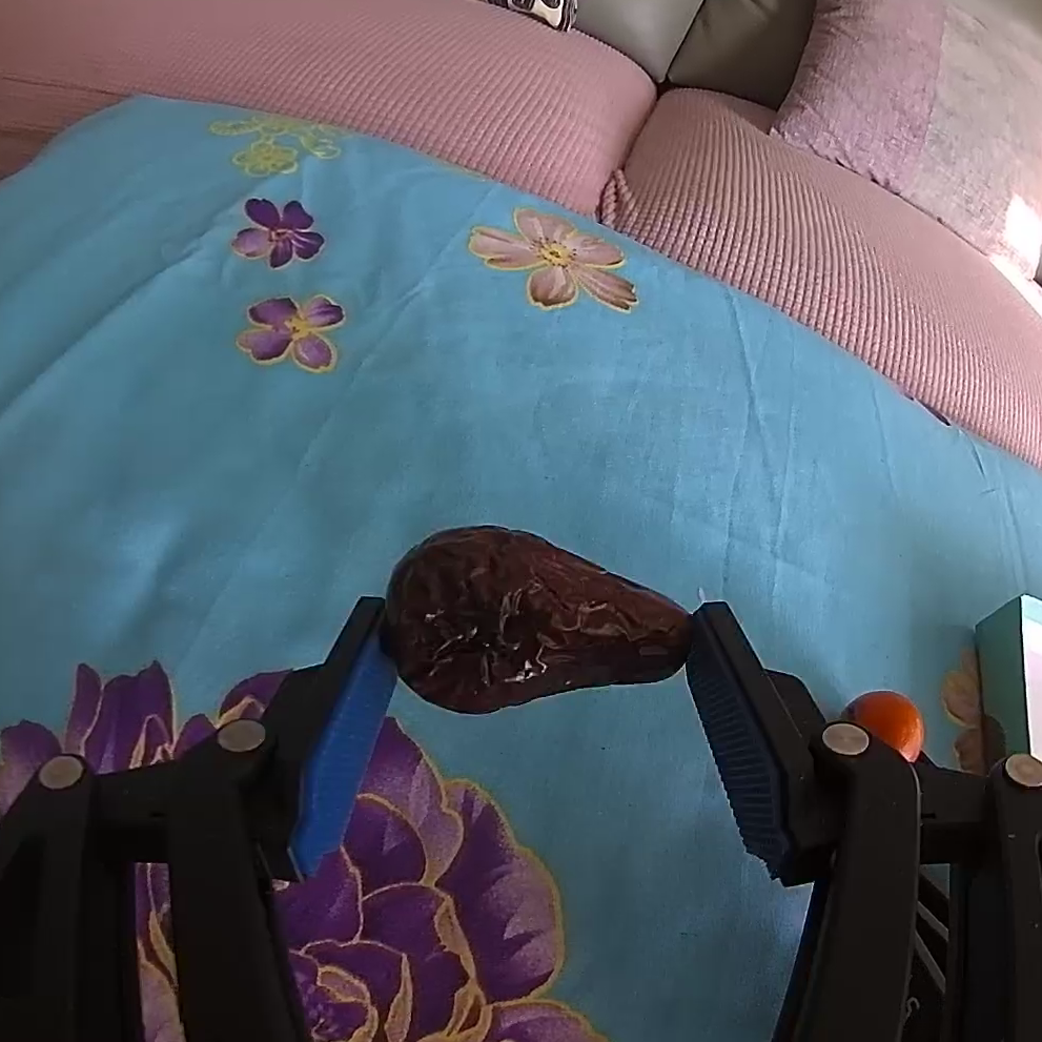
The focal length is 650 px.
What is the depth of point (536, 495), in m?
0.23
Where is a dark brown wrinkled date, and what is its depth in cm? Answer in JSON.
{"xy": [498, 618], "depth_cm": 10.2}
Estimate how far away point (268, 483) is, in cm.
19.4
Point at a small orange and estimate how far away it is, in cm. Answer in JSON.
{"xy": [890, 718], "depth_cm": 17.9}
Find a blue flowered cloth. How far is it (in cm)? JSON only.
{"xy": [95, 476], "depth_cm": 17.0}
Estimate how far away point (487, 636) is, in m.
0.10
